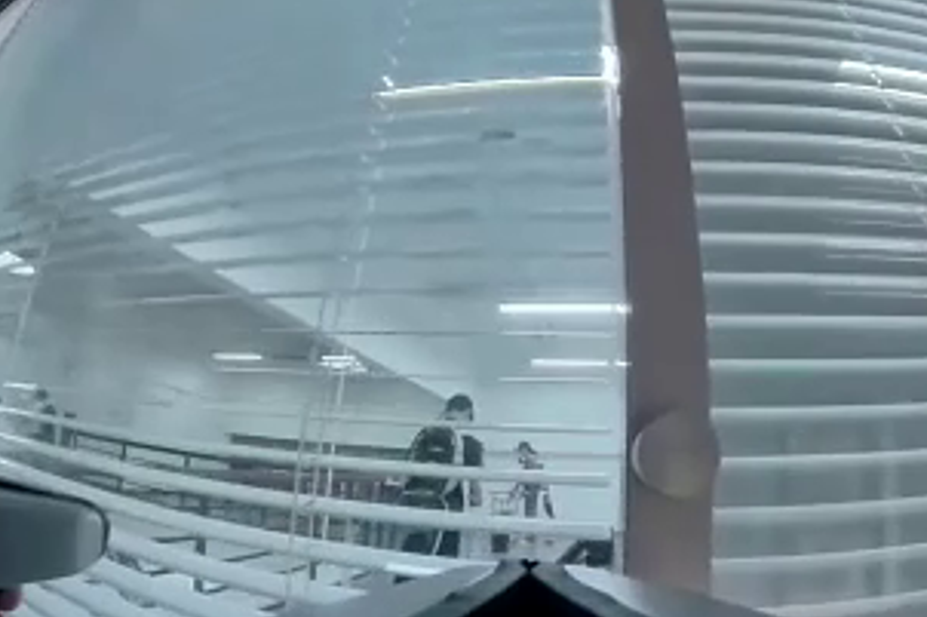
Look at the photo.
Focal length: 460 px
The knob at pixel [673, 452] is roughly 3.2 cm across.
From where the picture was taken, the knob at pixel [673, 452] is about 17.4 cm away.
